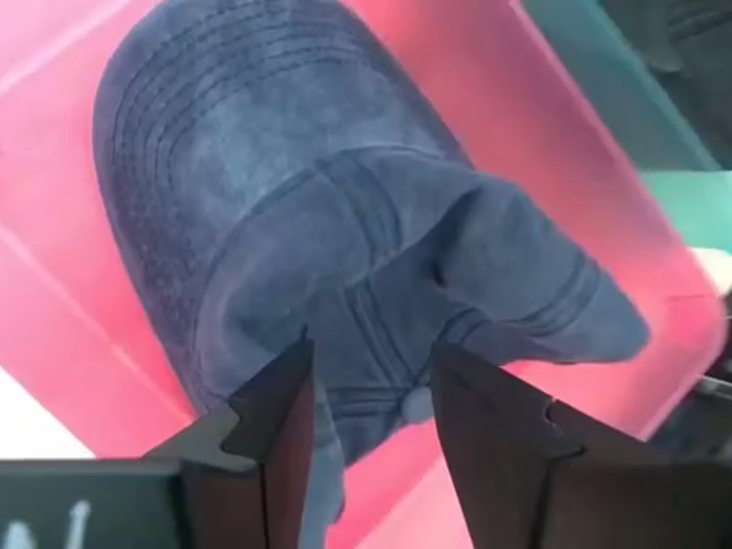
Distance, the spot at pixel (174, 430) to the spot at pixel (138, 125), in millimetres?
It's about 121 mm.

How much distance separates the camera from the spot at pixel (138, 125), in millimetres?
The spot at pixel (138, 125) sits about 153 mm away.

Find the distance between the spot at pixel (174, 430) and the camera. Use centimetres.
I'd say 19.8 cm.

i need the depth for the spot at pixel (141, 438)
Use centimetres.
Approximately 18.6 cm.

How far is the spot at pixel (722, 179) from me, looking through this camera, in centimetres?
I'd estimate 18.9 cm.

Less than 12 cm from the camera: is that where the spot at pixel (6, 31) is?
No

